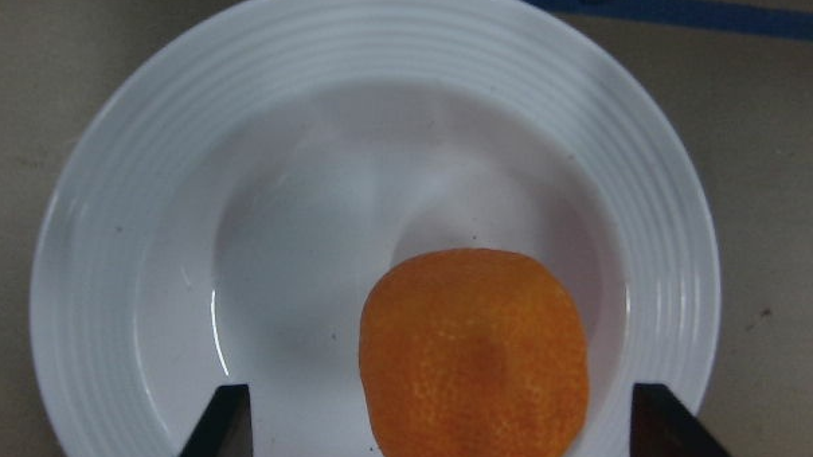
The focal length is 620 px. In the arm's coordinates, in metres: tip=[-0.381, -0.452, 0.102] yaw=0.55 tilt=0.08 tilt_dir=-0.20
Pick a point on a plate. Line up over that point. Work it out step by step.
Plate: at (339, 128)
Where the gripper would land: (423, 355)
Error right in the image ≈ -0.025 m
Error up in the image ≈ 0.065 m
Image right, in the arm's axes = (cos(yaw), sin(yaw)) = (cos(0.55), sin(0.55)) = (0.853, 0.523)
Image up, in the arm's axes = (-sin(yaw), cos(yaw)) = (-0.523, 0.853)
Move = error right · image right + error up · image up = -0.025 · (0.853, 0.523) + 0.065 · (-0.523, 0.853) = (-0.055, 0.042) m
Target = tip + move = (-0.381, -0.452) + (-0.055, 0.042) = (-0.436, -0.410) m
Distance to move = √((-0.055)² + 0.042²) = 0.069 m
Lined up before the move (within 0.02 m)? 0.069 ≥ 0.02, so no
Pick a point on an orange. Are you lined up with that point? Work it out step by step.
Orange: at (473, 339)
Where the gripper would land: (423, 355)
Error right in the image ≈ 0.014 m
Error up in the image ≈ 0.004 m
Image right, in the arm's axes = (cos(yaw), sin(yaw)) = (cos(0.55), sin(0.55)) = (0.853, 0.523)
Image up, in the arm's axes = (-sin(yaw), cos(yaw)) = (-0.523, 0.853)
Move = error right · image right + error up · image up = 0.014 · (0.853, 0.523) + 0.004 · (-0.523, 0.853) = (0.010, 0.011) m
Target = tip + move = (-0.381, -0.452) + (0.010, 0.011) = (-0.371, -0.441) m
Distance to move = √(0.010² + 0.011²) = 0.015 m
Lined up (within 0.02 m)? 0.015 < 0.02, so yes
